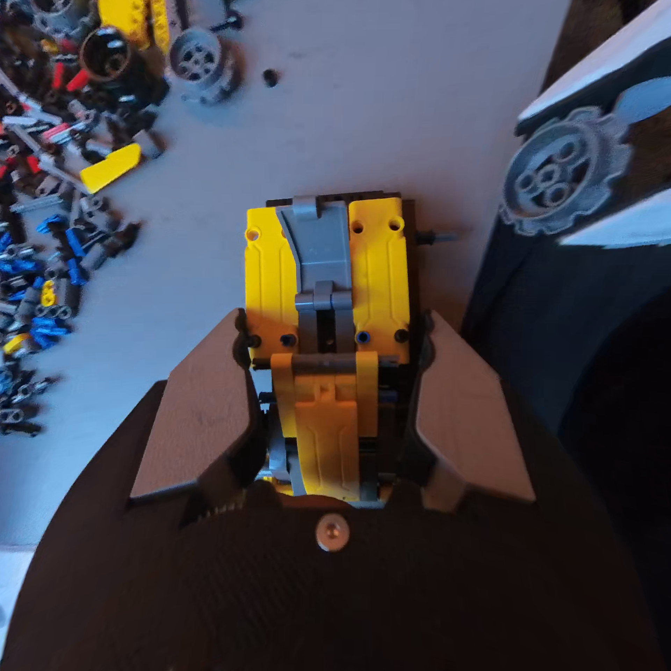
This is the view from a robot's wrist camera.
How far does the camera sit from the spot at column 500, row 13? Use centimetres. Answer: 15.1 centimeters.
The spot at column 482, row 1 nearer to the lens than the spot at column 587, row 422? Yes or no? Answer: Yes.
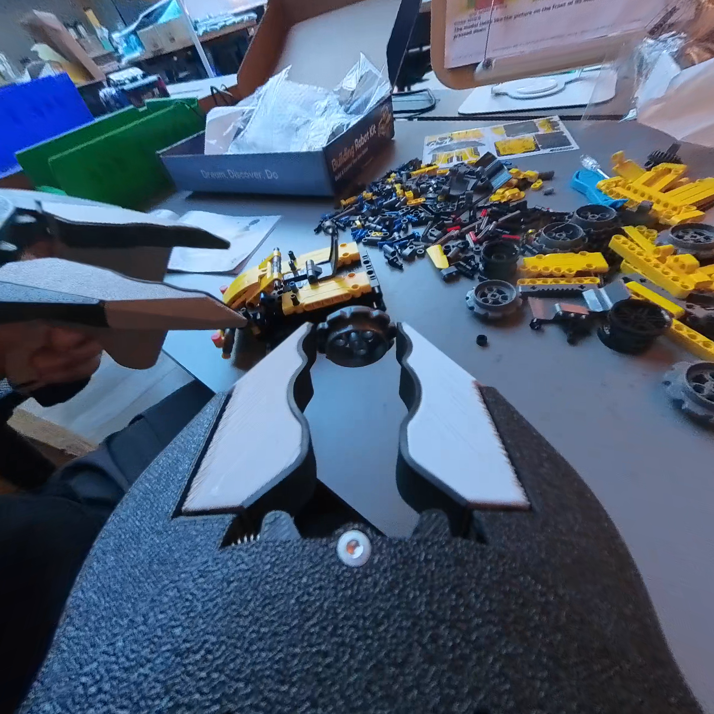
How far does the camera sit from the spot at column 237, row 148? Use centimetres. Answer: 46.5 centimeters.
The spot at column 214, row 18 nearer to the lens than the spot at column 319, row 465? Yes or no? Answer: No.
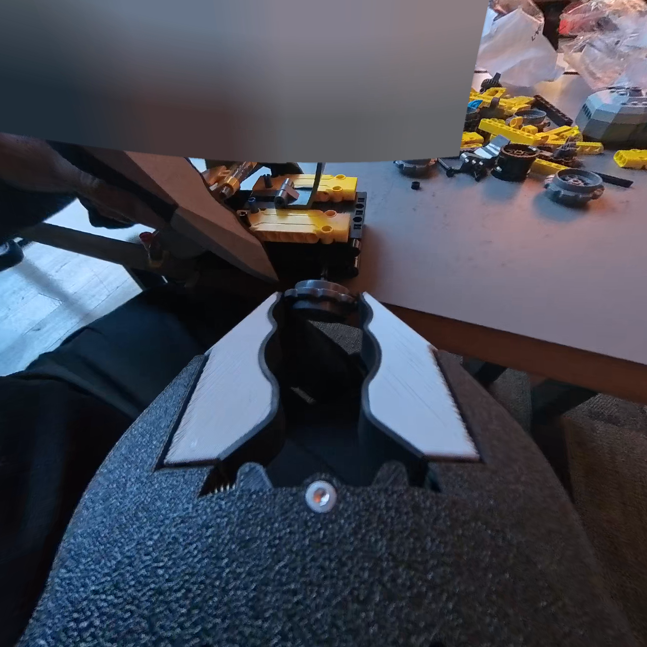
How far does the camera sit from the spot at column 576, row 438? Use centimetres. Answer: 72.9 centimeters.
The spot at column 554, row 396 nearer to the lens than the spot at column 440, row 260? Yes or no? Answer: No.
